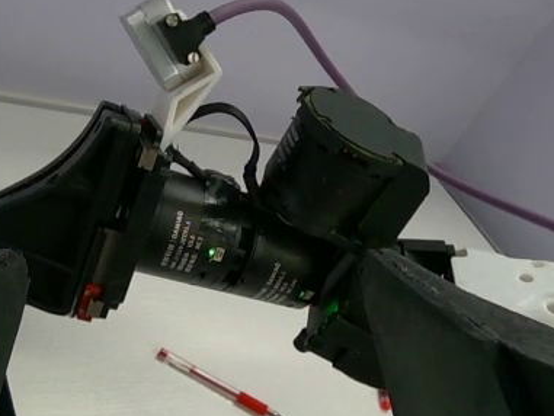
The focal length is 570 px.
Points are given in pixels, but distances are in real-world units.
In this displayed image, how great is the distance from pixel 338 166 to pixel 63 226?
0.122m

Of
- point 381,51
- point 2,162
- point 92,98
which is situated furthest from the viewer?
point 381,51

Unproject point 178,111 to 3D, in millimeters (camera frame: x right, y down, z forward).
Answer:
(-44, -43, 249)

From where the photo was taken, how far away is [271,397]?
1.802 feet

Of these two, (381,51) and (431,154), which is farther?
(431,154)

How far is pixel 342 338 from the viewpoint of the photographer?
11.28 inches

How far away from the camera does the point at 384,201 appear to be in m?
0.268

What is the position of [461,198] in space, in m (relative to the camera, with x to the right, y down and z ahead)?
(0.341, -0.018, 1.100)

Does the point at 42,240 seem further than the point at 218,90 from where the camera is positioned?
No

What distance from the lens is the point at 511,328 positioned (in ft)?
0.311

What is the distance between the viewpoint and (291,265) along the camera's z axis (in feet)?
0.921

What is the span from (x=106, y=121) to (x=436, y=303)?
15.9cm

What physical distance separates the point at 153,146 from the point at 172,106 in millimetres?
22

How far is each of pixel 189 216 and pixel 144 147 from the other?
0.041 meters

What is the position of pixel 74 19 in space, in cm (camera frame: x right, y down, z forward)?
(-25.6, -23.9, 69.3)

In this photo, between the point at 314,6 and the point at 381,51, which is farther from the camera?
the point at 381,51

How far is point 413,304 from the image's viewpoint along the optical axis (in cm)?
11.9

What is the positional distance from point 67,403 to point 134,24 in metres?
0.334

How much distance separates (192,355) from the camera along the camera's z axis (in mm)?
541

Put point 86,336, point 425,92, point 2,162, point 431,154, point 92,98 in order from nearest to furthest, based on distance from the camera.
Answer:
point 86,336 < point 2,162 < point 92,98 < point 425,92 < point 431,154

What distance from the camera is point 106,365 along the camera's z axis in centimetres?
49.0

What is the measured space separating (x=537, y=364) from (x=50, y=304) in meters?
0.227

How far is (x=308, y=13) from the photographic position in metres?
0.816
